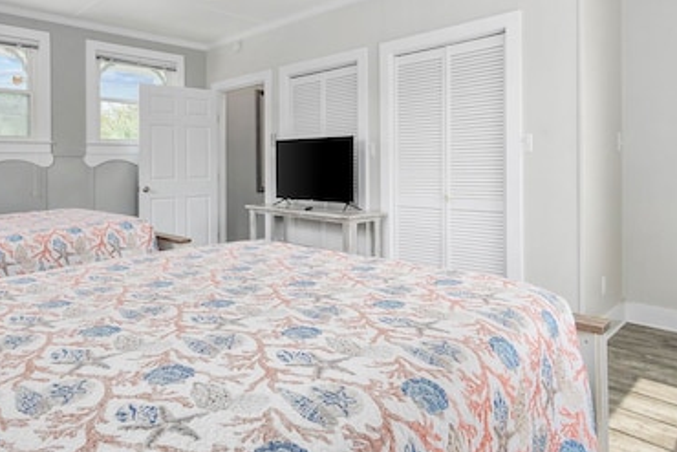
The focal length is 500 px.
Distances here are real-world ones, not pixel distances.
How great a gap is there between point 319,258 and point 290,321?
2.40 ft

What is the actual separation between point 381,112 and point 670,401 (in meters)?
2.58

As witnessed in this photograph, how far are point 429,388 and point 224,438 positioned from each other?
40 centimetres

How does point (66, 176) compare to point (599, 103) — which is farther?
point (66, 176)

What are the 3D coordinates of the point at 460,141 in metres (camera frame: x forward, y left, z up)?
(3.65, -0.87, 0.63)

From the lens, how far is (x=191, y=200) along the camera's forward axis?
525 centimetres

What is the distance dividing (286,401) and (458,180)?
309cm

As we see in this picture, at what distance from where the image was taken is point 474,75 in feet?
11.6

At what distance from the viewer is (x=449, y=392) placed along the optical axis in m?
0.98

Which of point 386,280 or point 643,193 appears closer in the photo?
point 386,280

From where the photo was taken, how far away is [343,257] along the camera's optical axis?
1995 millimetres

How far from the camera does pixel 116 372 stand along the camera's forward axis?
919mm

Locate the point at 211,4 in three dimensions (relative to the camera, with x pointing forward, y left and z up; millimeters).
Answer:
(4201, 1149, 1997)

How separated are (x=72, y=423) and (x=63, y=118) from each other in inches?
180

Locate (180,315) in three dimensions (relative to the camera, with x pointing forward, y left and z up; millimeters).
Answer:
(1258, 403, -220)

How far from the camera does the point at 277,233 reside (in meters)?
5.08

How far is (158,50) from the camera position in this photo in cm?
518

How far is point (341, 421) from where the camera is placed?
806mm

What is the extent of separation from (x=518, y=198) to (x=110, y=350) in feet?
9.48

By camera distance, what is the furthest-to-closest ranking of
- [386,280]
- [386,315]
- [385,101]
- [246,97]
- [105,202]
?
[246,97] > [105,202] > [385,101] > [386,280] > [386,315]

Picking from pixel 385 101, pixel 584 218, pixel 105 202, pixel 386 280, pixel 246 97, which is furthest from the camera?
pixel 246 97

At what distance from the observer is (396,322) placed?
123 centimetres
